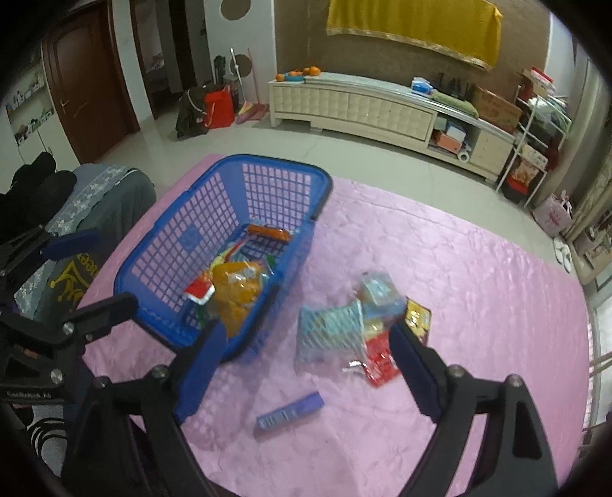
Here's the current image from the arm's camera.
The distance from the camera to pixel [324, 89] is 119 cm.
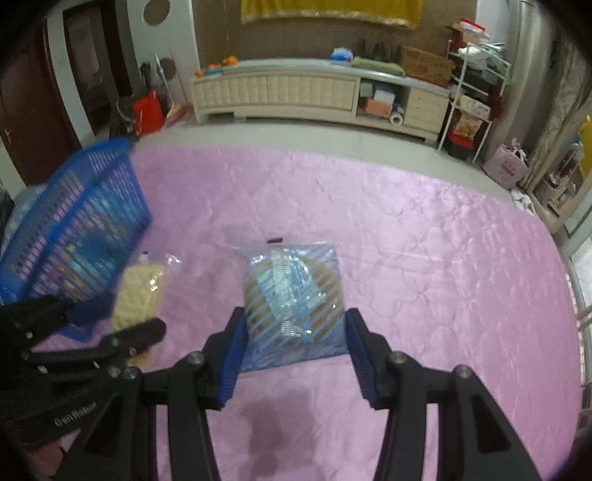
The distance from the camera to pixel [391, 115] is 123 cm.
